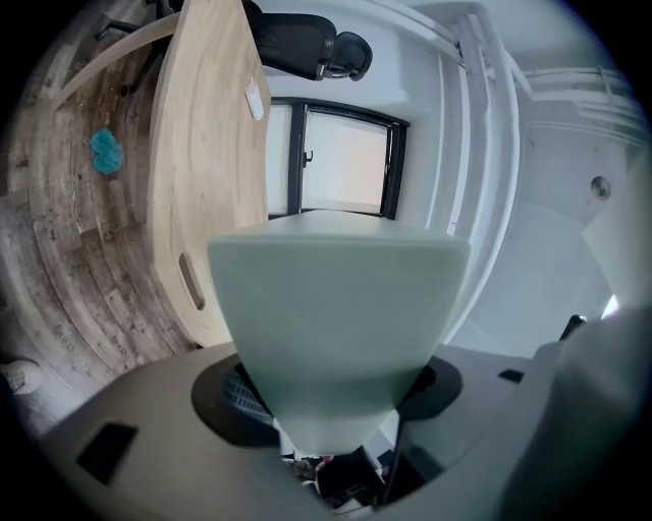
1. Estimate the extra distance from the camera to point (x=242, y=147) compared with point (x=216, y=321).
approximately 9.6 cm
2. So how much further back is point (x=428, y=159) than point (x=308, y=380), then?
approximately 80.0 cm
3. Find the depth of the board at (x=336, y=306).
approximately 5.0 cm
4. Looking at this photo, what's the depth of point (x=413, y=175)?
approximately 102.5 cm
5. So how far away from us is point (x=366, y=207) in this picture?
approximately 123.3 cm
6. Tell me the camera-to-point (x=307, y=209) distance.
approximately 115.5 cm
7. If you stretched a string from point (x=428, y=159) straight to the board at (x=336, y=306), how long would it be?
approximately 132.2 cm
